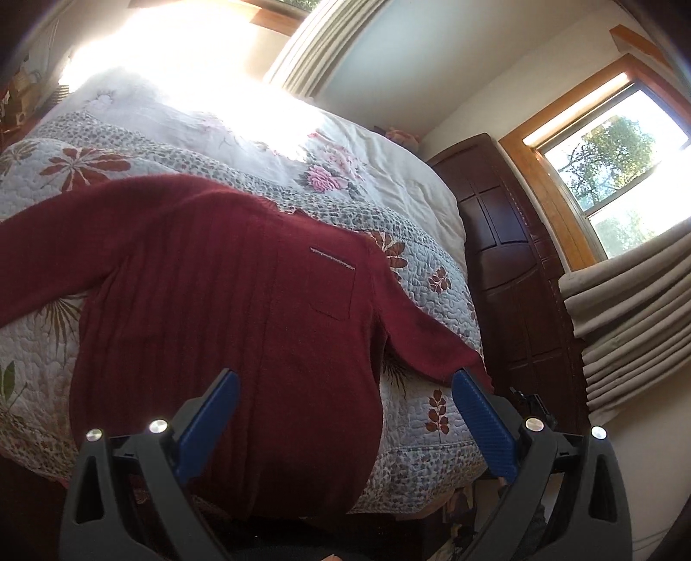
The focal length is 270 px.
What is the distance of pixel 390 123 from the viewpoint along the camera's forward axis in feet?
5.742

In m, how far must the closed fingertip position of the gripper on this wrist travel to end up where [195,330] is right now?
0.203

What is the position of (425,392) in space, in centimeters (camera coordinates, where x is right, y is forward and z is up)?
(17.1, 52.2, -21.2)

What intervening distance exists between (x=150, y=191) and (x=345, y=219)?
400 millimetres

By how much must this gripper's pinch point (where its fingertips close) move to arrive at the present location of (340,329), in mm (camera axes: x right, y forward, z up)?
(-7, 251, -17)

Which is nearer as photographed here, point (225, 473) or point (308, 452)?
point (225, 473)

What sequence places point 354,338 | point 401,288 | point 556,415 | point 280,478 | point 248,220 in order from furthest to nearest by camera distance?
point 556,415, point 401,288, point 354,338, point 248,220, point 280,478

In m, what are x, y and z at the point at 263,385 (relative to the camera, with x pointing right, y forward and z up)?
(-0.093, 0.278, -0.104)

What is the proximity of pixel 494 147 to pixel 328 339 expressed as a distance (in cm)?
156.4

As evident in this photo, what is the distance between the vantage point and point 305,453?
28.7 centimetres

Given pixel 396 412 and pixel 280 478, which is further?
pixel 396 412

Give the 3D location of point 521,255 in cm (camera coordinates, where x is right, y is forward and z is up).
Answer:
(77.8, 97.9, 17.1)

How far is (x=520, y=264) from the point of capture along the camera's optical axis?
3.184 ft

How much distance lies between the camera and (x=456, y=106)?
1562 millimetres

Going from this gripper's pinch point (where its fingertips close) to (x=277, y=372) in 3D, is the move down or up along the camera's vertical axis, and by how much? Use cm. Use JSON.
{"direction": "down", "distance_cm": 5.8}

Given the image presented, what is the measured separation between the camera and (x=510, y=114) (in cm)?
116.4

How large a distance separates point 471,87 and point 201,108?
1868 millimetres

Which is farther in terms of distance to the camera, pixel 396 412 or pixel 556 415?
pixel 556 415

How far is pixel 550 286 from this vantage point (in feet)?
2.773

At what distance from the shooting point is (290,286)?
0.346 m

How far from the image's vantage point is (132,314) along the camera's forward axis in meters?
0.218

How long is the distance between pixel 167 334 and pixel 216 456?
0.142m

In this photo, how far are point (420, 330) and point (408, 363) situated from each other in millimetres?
91

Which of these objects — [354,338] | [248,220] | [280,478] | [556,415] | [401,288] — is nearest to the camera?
[280,478]

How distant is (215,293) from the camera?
279 millimetres

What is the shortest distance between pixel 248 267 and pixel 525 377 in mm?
1024

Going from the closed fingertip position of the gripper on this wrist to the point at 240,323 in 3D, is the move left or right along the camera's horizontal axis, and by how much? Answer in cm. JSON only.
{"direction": "left", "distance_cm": 12.0}
